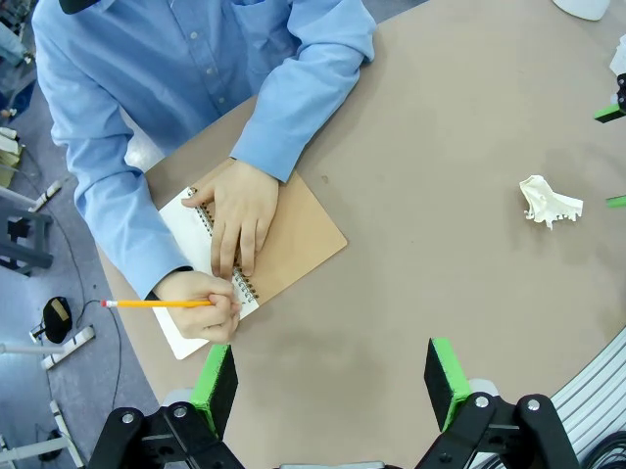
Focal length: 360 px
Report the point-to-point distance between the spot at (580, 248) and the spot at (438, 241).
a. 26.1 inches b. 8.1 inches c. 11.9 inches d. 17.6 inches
b
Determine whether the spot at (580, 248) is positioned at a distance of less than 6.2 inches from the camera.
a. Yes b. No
b
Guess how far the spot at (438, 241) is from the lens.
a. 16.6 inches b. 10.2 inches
a
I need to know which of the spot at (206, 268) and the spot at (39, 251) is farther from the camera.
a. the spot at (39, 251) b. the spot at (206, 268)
a
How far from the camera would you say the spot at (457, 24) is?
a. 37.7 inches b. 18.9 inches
b
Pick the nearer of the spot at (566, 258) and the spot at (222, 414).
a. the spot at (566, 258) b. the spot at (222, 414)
b
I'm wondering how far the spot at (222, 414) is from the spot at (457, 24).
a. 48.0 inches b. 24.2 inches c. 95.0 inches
b
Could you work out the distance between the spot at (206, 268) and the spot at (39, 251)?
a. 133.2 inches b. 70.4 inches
b
